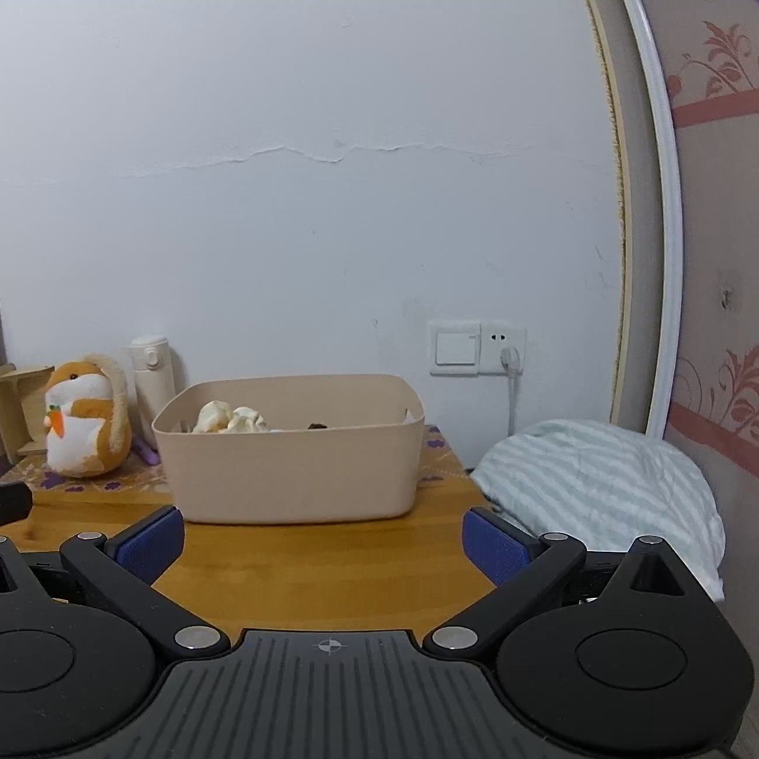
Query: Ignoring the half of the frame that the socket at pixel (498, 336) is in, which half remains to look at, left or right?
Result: left
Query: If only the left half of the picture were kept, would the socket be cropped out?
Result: yes
